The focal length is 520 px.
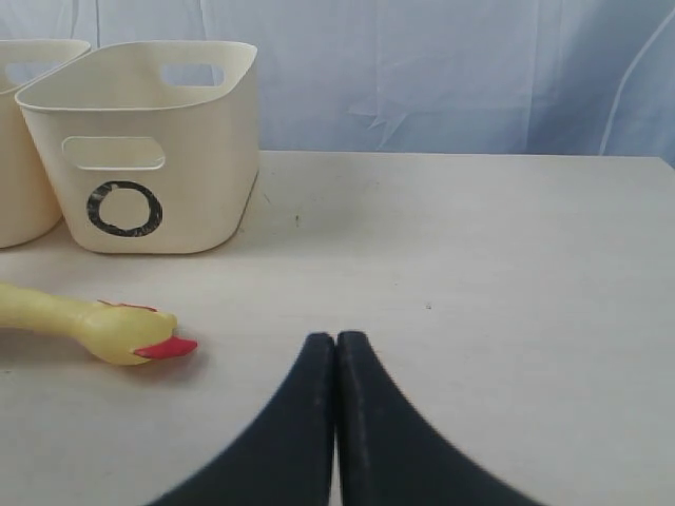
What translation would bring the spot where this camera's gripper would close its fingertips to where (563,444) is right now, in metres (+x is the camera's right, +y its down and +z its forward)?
(0.138, 0.097, 0.196)

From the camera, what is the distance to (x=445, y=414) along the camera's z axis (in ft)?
1.096

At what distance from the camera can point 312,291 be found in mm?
440

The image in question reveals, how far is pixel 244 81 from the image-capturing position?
47.9 cm

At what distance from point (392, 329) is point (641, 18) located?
605 mm

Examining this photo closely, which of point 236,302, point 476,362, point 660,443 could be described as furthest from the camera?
point 236,302

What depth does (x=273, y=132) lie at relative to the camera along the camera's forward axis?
0.809 metres

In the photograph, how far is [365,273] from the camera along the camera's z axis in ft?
1.513

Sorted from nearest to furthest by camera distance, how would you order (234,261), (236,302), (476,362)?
1. (476,362)
2. (236,302)
3. (234,261)

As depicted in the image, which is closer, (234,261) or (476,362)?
(476,362)

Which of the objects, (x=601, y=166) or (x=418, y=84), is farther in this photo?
(x=418, y=84)

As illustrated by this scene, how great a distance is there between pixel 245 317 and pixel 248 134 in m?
0.209

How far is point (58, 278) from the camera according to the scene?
1.513 ft

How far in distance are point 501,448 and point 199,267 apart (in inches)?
11.44

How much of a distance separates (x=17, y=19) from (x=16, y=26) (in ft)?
0.038

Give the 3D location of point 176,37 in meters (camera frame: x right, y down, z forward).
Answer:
(-0.227, -0.276, 0.748)

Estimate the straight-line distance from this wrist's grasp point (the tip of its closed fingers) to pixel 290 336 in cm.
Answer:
28.2

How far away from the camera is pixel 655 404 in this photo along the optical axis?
340 millimetres

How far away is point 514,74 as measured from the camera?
0.754m

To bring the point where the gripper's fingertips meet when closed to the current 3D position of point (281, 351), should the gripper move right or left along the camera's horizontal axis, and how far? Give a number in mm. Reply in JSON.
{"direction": "left", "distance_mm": 40}

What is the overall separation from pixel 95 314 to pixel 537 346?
31.6 centimetres

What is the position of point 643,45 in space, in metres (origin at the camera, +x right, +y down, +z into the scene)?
(0.429, -0.258, 0.731)

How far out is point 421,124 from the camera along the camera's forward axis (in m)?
0.791

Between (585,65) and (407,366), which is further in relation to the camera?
(585,65)

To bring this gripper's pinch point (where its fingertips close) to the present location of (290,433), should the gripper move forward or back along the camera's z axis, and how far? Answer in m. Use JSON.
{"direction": "back", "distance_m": 0.044}

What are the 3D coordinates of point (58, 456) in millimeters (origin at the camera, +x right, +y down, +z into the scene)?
(-165, 135, 312)

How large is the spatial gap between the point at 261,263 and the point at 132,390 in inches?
6.34
